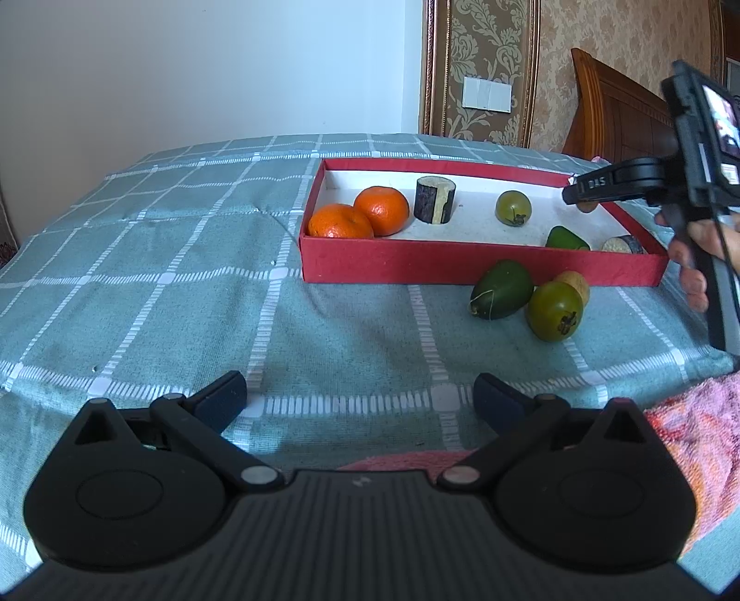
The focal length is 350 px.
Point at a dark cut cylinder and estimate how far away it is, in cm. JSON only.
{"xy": [435, 193], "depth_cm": 27.0}
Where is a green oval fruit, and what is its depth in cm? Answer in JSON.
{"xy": [504, 289], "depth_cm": 18.3}
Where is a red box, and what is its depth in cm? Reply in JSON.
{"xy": [389, 259], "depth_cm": 20.7}
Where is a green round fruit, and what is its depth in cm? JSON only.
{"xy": [556, 305], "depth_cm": 16.5}
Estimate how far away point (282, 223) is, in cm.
29.3
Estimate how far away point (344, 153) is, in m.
0.489
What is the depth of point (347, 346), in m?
0.177
